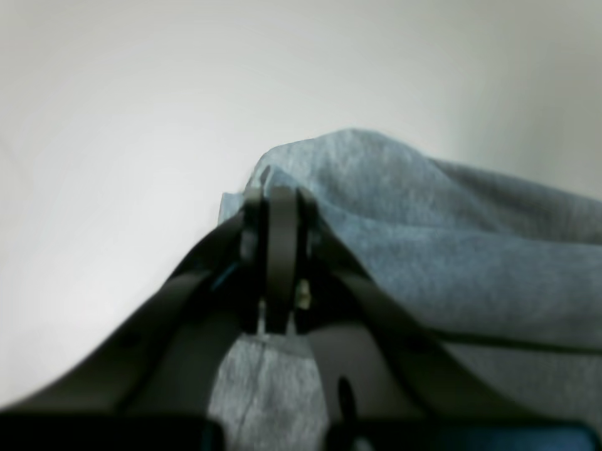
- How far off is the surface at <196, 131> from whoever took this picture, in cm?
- It's roughly 20.9 cm from the lens.
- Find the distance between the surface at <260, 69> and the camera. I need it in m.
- 0.218 m from the camera.
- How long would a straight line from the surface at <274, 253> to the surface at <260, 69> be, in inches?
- Looks like 6.4 in.
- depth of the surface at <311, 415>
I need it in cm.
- Approximately 18.4 cm.
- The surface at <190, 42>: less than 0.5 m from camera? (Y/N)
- Y
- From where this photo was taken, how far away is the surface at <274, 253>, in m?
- The surface at <274, 253> sits about 0.096 m away.
